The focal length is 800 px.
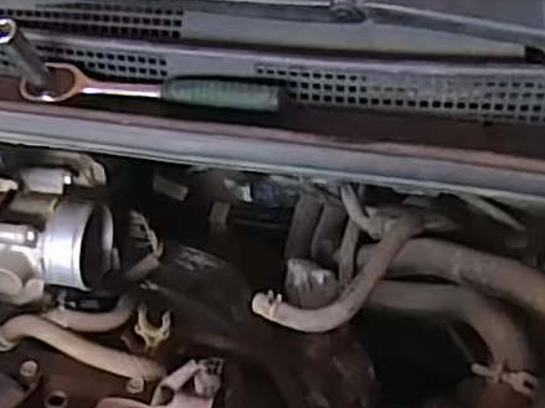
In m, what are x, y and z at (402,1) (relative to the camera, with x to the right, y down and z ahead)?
(0.067, -0.107, 0.427)

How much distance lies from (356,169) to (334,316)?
9.4 cm

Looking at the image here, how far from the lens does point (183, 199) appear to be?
758 millimetres

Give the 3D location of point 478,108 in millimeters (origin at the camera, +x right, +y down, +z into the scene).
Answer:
(109, -52, 442)

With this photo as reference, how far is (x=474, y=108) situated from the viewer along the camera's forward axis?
0.442 meters

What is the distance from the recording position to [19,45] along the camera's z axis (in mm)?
423

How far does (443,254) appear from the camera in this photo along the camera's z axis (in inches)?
21.90

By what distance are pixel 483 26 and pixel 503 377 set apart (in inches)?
8.00

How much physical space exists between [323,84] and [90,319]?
0.771ft

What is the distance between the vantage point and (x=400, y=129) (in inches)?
17.75

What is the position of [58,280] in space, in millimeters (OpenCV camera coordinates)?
(-140, 50, 515)

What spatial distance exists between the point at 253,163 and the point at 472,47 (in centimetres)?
14.6

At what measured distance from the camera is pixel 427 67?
1.425 feet

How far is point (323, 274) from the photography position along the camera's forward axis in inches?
24.01

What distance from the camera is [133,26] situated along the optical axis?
47.4 centimetres

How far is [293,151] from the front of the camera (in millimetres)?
393
